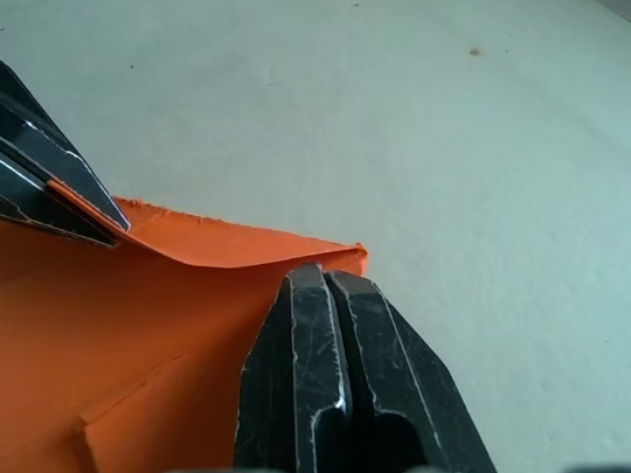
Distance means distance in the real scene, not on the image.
As the crow flies, the point at x=20, y=165 to the point at x=334, y=124 is 9 cm.
The point at x=339, y=130 has a depth from the camera of 14 cm.
Between the point at x=73, y=414 and the point at x=334, y=124, the more distant from the lens is the point at x=334, y=124.
